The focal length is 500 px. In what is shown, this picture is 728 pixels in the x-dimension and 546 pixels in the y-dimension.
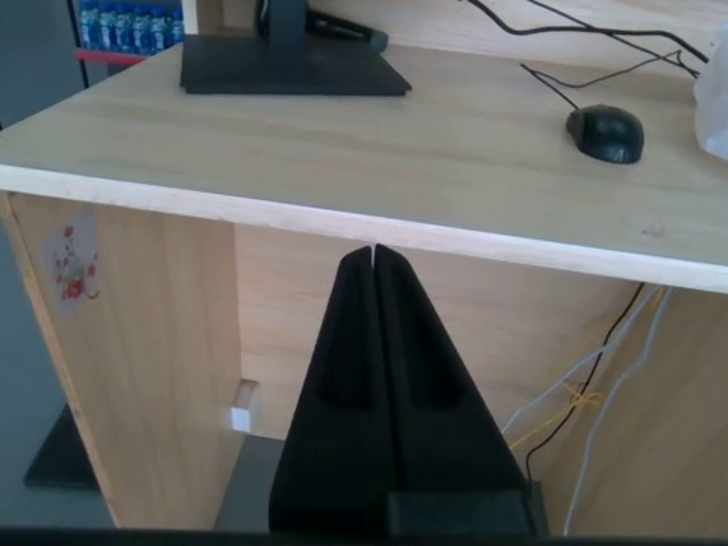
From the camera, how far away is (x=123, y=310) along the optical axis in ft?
1.651

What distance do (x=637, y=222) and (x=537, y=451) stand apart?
0.899m

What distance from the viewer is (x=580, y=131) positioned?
17.08 inches

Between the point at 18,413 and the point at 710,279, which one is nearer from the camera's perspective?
the point at 710,279

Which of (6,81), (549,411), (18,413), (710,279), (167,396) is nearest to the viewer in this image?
(710,279)

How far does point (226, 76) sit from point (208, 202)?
0.221 m

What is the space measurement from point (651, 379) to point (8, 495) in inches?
52.88

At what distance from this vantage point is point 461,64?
618 millimetres

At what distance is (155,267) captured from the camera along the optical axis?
56.2 cm

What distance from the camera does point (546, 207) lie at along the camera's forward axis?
33.5 cm

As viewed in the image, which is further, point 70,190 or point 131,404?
point 131,404

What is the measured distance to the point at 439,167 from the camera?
0.367 m

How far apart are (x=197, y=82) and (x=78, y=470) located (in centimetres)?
99.9

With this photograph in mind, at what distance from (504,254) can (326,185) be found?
0.392 feet

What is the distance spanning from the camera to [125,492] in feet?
1.877

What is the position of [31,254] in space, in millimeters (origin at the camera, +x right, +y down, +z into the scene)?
(-255, -14, 357)

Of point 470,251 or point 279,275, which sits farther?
point 279,275

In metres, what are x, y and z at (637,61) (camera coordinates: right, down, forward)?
(0.362, -0.282, 0.681)

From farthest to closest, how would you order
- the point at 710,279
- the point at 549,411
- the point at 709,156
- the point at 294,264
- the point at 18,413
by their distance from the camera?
the point at 18,413, the point at 549,411, the point at 294,264, the point at 709,156, the point at 710,279

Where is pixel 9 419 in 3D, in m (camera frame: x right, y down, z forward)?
(-0.903, 0.372, 1.173)

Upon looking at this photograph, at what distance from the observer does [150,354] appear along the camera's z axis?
0.583 meters

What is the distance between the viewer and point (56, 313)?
0.399 m

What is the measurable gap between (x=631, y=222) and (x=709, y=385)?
0.502 metres
